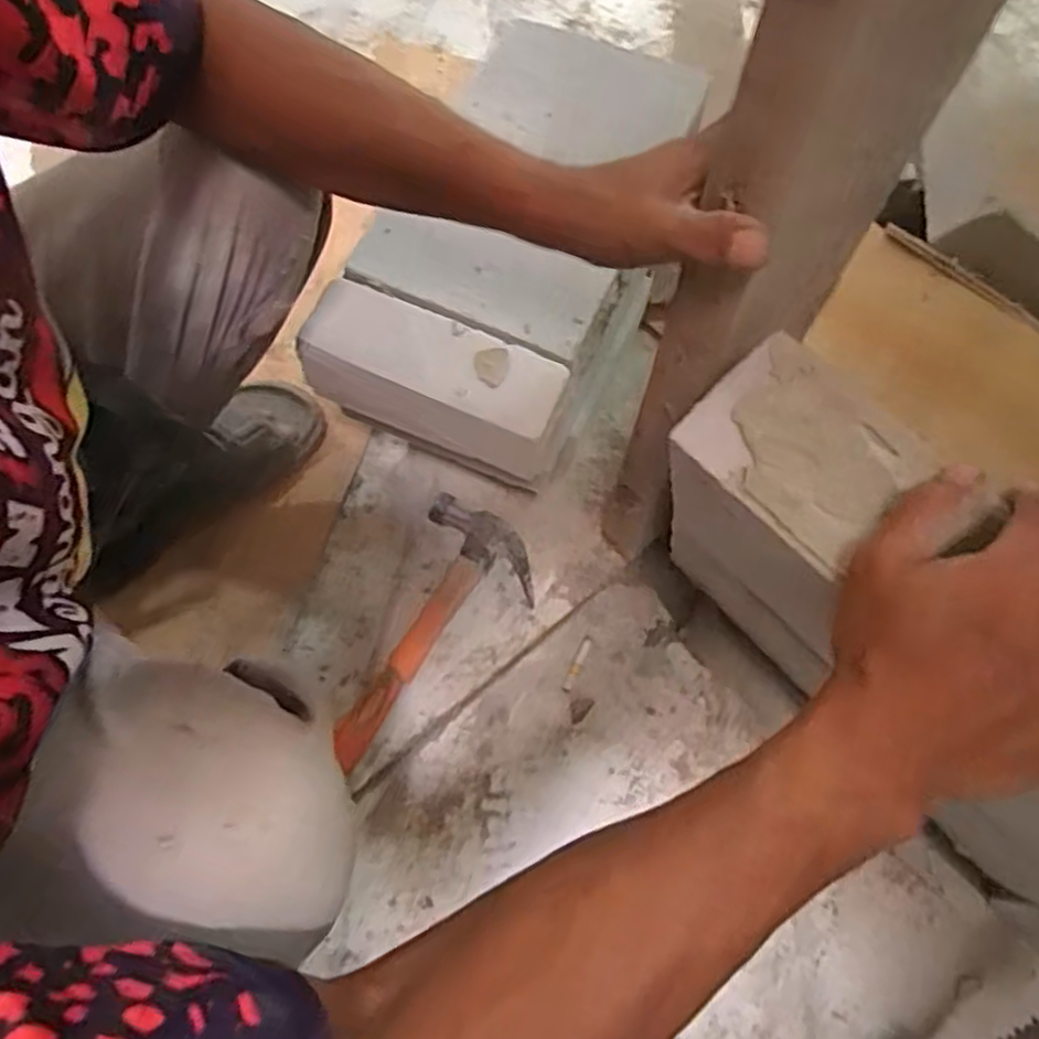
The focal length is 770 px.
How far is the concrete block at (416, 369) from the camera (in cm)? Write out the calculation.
Edge pixels: (300, 329), (550, 430)
Actual size ≈ 21.1 cm
Size in pixels = √((550 − 300)² + (430 − 329)²) = 270 px
Depth = focal length × actual size / size in pixels = 770 × 21.1 / 270 = 60.2 cm
